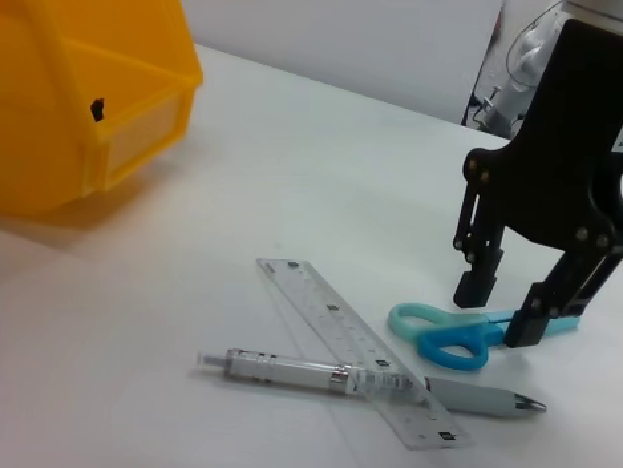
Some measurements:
Input: Determine the additional camera distance of point (494, 63) over point (295, 363).
Output: 1833mm
Input: Which is farther from the spot the photo was taken from, point (526, 411) or point (335, 450)?
Output: Point (526, 411)
Input: Compute the depth of point (400, 37) in camera coordinates.
Output: 778mm
Input: Estimate the distance from the camera to point (48, 7).
Output: 337mm
Input: I'd like the distance from the camera to point (585, 323).
Output: 451mm
Input: Any idea how far point (526, 411) is from point (494, 63)?
Output: 1930mm
Input: Not the pixel distance, the real one: how far is point (400, 37) from point (48, 7)?
Output: 491mm
